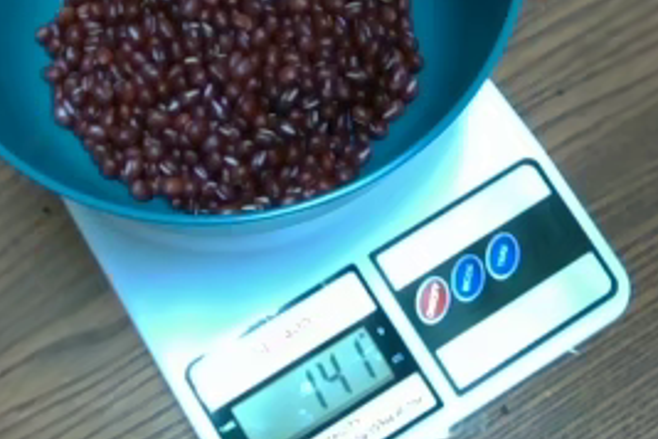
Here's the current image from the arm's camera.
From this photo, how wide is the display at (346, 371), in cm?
2.0 cm
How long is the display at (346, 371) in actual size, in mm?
52 mm
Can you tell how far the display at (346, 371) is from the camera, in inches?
10.5 in
